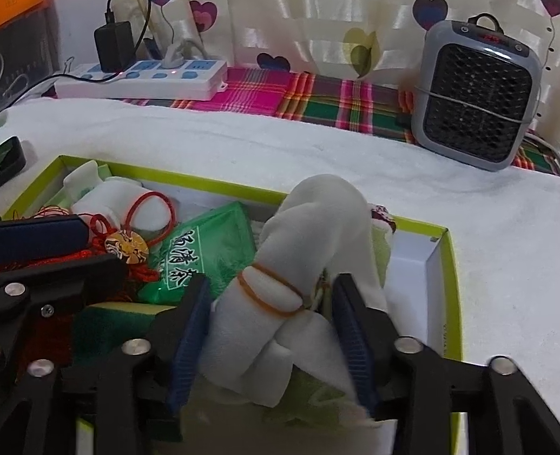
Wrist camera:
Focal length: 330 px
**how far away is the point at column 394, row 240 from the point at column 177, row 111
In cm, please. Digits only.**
25.6

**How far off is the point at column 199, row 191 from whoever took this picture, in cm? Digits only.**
20.1

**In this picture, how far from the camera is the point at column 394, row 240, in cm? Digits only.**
18.9

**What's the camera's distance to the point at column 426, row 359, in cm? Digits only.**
7.2

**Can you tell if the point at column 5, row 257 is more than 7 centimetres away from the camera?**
Yes

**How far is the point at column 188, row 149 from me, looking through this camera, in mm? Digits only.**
273

